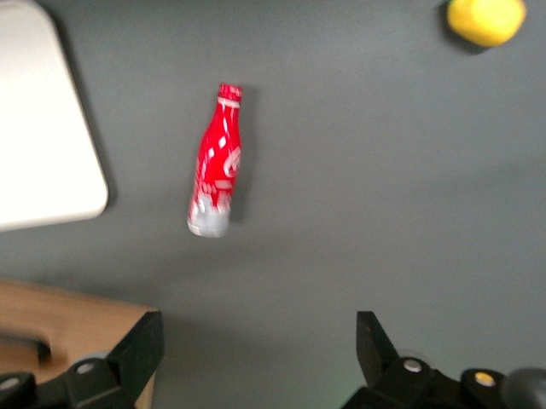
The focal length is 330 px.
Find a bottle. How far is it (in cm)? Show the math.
Location: (217, 164)
Edge pixels: (204, 237), (232, 84)
Size in the image = √((232 − 204)² + (237 − 84)²) = 156 px
Actual size ≈ 19.2 cm
Distance = focal length × actual size / size in the image = 330 × 19.2 / 156 = 40.6 cm
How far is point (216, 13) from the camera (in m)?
0.380
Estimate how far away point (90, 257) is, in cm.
47.7
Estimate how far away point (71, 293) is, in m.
0.496
